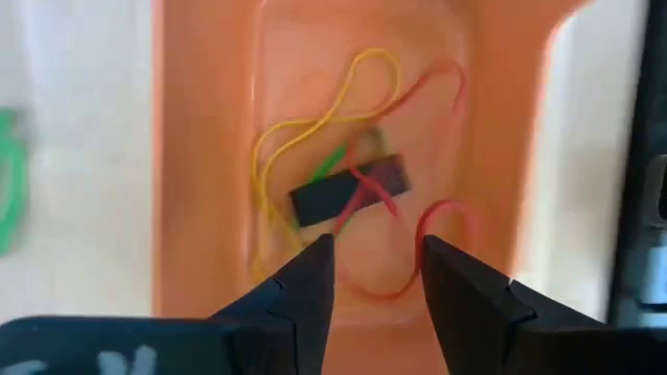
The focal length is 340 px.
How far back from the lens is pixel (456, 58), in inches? 6.9
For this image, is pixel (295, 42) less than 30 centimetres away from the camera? yes
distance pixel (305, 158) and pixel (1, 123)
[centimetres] 14.1
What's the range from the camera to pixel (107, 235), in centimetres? 16.8
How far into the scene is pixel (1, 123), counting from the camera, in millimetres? 154
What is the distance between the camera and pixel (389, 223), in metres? 0.182
